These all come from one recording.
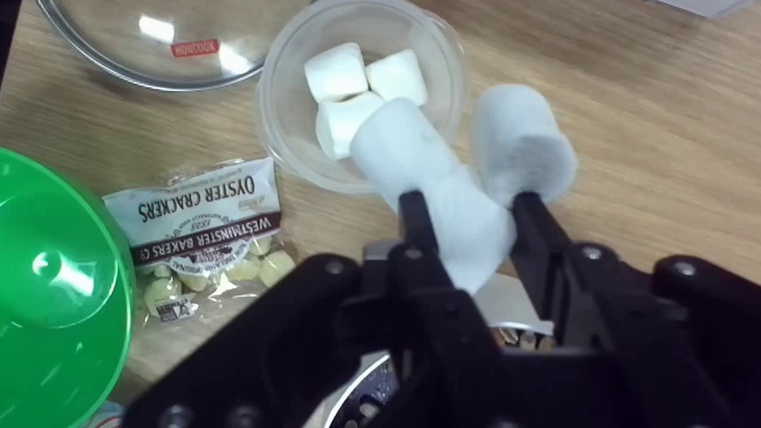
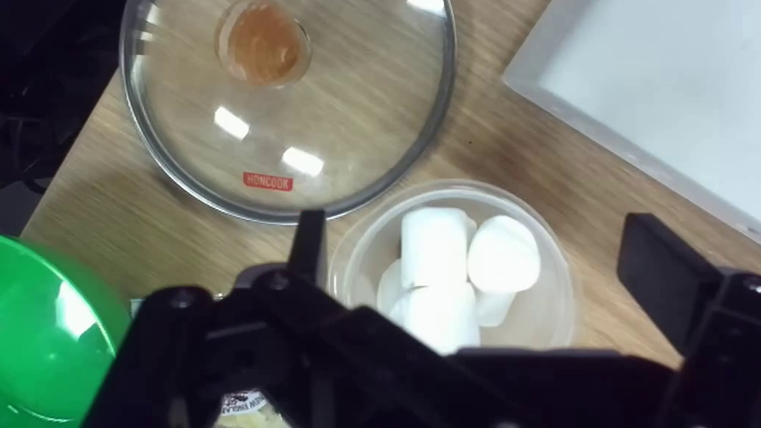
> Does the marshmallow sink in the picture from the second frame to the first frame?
no
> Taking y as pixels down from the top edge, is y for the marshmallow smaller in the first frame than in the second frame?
yes
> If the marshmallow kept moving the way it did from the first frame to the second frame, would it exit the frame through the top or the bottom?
the bottom
